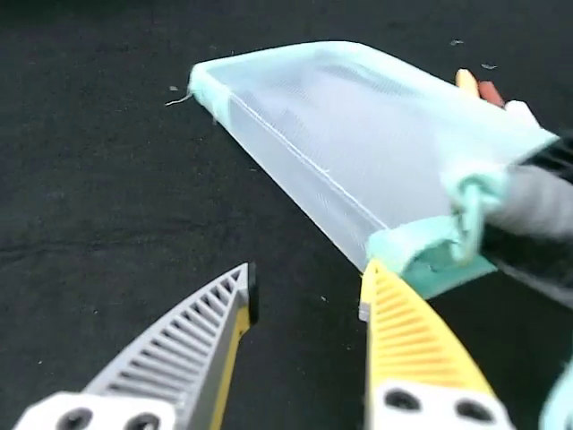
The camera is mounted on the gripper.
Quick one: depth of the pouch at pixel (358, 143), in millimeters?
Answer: 253 millimeters
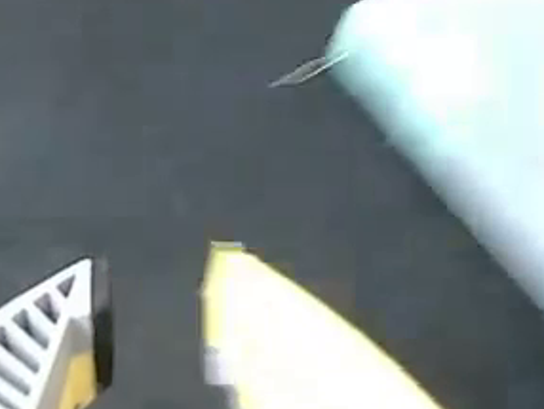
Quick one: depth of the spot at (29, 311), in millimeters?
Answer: 110 millimeters
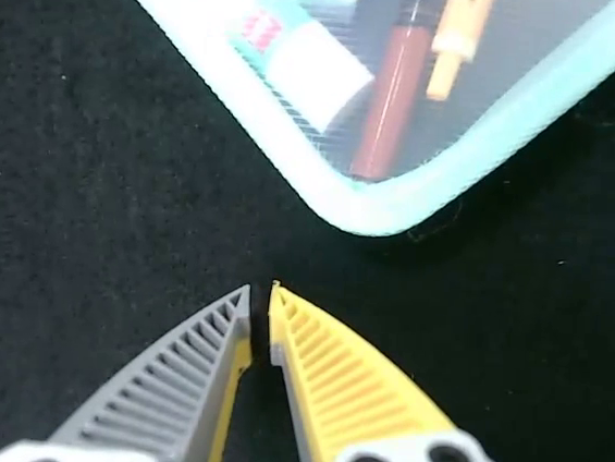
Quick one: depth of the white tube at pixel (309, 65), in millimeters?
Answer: 141 millimeters
